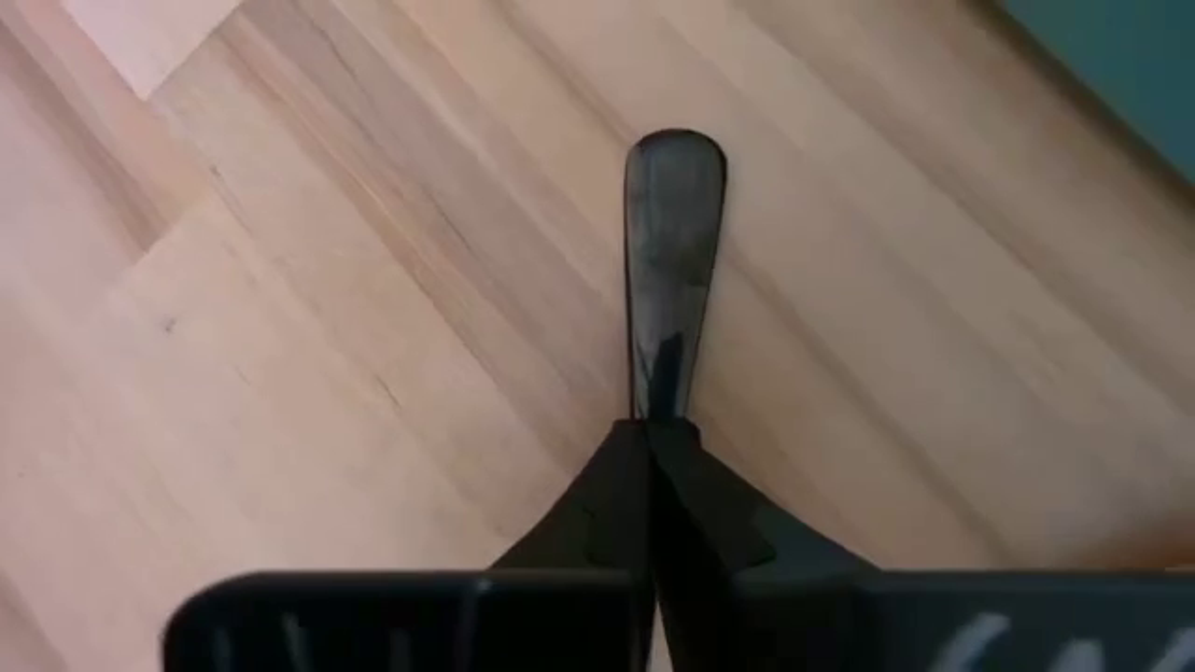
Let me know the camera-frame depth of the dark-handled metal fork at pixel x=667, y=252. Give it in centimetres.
Roughly 10.1 centimetres
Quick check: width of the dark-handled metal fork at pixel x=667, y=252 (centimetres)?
Roughly 1.4 centimetres
